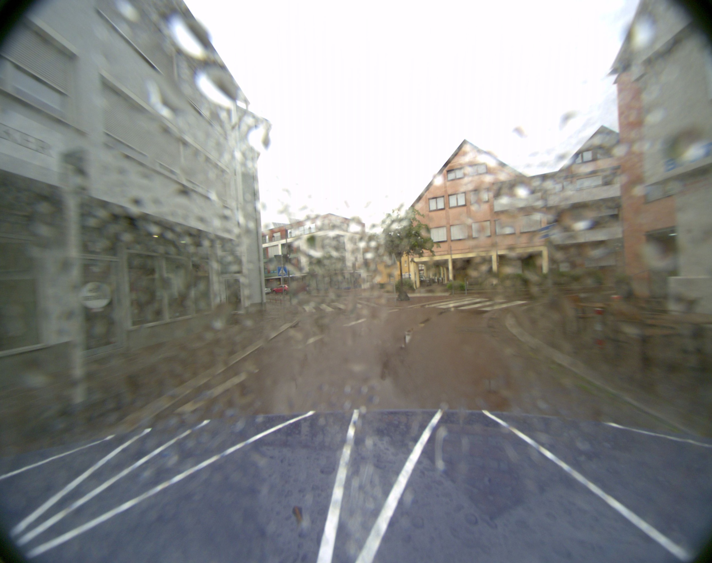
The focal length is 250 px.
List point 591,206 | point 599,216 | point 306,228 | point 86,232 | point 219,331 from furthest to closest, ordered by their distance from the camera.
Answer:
1. point 306,228
2. point 599,216
3. point 591,206
4. point 219,331
5. point 86,232

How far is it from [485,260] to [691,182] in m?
27.5

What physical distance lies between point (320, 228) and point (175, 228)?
116 ft

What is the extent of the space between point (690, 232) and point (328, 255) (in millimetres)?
34622

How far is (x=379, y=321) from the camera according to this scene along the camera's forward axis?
32.0ft

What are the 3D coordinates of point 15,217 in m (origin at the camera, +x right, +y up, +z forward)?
(-6.41, 1.25, 4.69)

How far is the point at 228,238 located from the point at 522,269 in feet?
87.9

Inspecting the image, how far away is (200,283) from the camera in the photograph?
9.77 metres

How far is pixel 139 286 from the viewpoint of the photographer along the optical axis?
7150 millimetres

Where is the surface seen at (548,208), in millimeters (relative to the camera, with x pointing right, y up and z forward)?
(18471, 7316, 24137)

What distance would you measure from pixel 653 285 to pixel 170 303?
63.8 ft

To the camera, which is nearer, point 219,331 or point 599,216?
point 219,331

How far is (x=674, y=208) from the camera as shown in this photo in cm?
588

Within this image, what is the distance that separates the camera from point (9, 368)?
4.20 meters

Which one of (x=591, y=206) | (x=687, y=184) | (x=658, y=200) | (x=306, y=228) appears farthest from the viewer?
(x=306, y=228)

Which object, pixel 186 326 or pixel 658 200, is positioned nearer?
pixel 186 326

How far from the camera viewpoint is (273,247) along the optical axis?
4815 centimetres

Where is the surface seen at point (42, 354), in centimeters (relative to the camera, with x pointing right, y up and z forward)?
(-587, -131, 466)

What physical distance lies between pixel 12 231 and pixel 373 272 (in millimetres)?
47113

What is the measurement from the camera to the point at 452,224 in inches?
1000

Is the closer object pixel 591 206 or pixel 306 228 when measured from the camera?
pixel 591 206

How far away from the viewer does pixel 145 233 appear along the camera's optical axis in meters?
6.62

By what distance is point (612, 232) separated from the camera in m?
21.2
